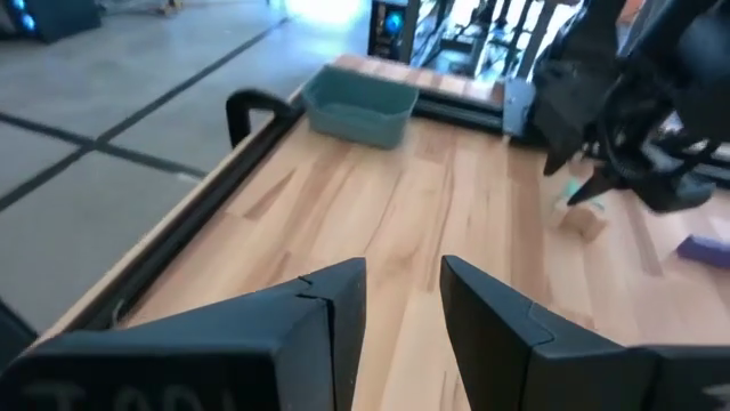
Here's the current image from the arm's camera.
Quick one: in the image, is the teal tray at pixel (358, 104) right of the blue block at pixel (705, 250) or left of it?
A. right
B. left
B
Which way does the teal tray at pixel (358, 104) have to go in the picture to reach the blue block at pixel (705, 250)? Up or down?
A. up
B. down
B
